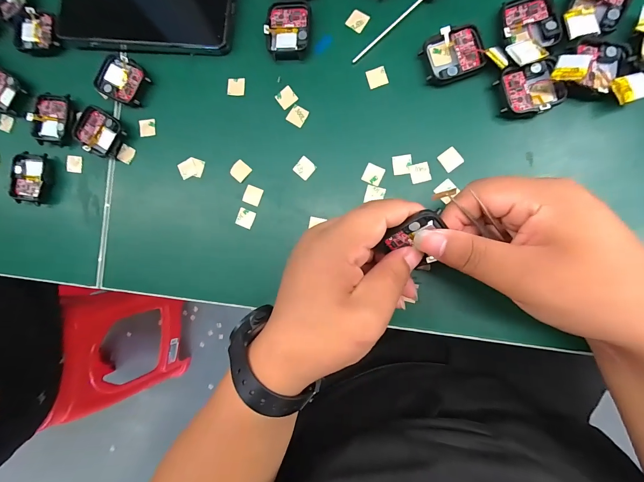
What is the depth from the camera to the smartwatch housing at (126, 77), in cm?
27.3
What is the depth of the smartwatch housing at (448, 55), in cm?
23.4
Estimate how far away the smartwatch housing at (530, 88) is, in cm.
22.7
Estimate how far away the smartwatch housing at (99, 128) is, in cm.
27.5
